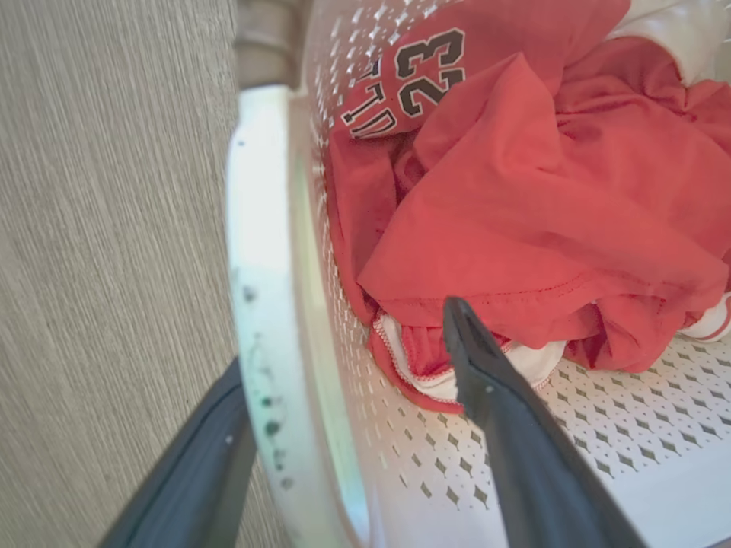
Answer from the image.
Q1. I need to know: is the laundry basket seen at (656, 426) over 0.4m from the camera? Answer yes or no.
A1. no

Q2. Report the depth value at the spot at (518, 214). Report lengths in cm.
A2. The spot at (518, 214) has a depth from the camera of 13.9cm.

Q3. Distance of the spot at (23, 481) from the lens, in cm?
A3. From the lens, the spot at (23, 481) is about 24.3cm away.

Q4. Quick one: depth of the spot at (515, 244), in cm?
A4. Looking through the camera, the spot at (515, 244) is about 15.3cm away.

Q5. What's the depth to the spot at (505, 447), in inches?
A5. In this image, the depth of the spot at (505, 447) is roughly 2.8in.

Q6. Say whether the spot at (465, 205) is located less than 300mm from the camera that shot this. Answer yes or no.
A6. yes

